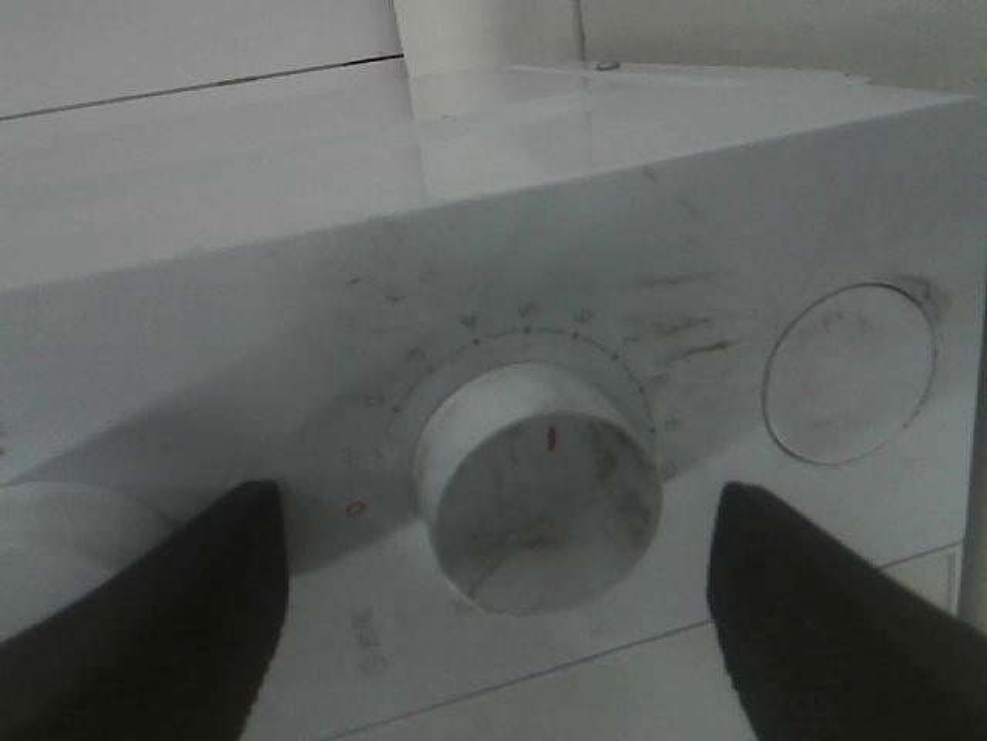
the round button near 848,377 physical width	3.4 cm
